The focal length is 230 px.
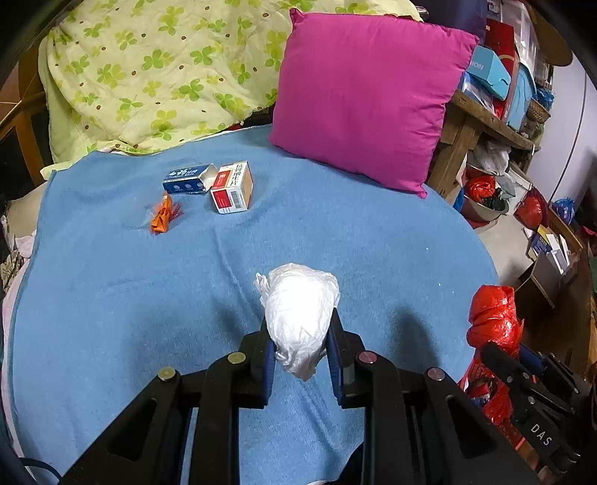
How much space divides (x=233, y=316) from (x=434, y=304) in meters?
0.249

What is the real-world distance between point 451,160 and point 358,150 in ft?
1.173

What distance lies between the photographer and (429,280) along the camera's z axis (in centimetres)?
28.1

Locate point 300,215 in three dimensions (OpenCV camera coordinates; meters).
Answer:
(0.003, -0.060, 0.341)

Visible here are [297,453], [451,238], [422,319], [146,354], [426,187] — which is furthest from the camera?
[426,187]

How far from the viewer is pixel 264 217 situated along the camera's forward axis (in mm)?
332

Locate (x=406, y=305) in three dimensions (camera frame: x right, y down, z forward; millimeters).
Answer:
(132, 61, 252)

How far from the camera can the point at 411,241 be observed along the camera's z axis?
1.065ft

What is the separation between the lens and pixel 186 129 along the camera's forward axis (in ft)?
2.107

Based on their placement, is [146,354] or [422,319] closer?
[146,354]

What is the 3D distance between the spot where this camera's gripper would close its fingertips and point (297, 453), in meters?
0.138

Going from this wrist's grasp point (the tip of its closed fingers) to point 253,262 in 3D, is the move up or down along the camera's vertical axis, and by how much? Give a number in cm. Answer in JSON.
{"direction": "up", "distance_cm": 2.7}

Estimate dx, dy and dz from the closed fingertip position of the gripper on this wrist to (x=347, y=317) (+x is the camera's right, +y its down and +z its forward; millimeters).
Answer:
(53, 31, 107)

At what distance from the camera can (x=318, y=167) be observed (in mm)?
439

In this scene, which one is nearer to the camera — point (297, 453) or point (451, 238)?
point (297, 453)

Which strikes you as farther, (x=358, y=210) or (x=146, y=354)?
(x=358, y=210)

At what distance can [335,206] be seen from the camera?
1.195 feet

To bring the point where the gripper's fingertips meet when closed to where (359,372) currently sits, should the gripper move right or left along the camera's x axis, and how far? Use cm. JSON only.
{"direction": "right", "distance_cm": 2.1}

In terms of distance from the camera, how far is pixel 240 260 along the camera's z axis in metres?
0.277

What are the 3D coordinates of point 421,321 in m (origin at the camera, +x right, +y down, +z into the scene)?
(0.150, 0.079, 0.241)

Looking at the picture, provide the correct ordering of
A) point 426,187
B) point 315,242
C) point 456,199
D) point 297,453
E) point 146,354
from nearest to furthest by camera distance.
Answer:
point 297,453, point 146,354, point 315,242, point 426,187, point 456,199

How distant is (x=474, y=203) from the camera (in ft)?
3.265

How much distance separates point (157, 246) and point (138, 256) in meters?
0.035

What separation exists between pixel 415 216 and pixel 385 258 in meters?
0.135

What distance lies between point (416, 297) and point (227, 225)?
0.910ft

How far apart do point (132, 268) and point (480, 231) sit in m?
1.574

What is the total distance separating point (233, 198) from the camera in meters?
0.316
